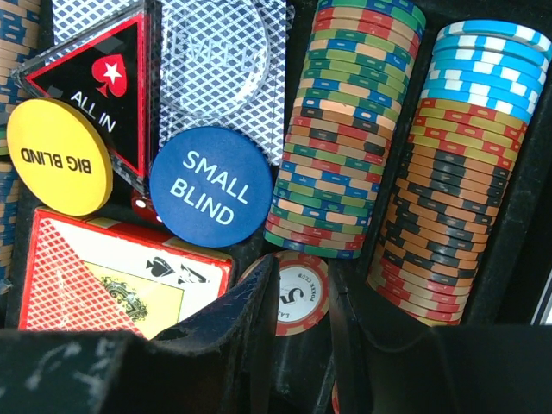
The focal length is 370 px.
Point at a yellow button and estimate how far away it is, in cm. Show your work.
Pixel: (59, 155)
Edge pixels: (30, 100), (90, 212)
Span in the image = √((90 − 30)² + (212 − 100)²) = 127 px
Real span ≈ 4.7 cm
Distance = focal length × real span / span in the image = 370 × 4.7 / 127 = 13.7 cm
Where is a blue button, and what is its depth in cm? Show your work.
Pixel: (211, 189)
Edge pixels: (211, 127), (211, 247)
Span in the image = 247 − 127 = 120 px
Real span ≈ 4.8 cm
Distance = focal length × real span / span in the image = 370 × 4.8 / 120 = 14.8 cm
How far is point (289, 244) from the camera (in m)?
0.14
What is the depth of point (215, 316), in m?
0.08
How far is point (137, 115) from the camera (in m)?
0.14
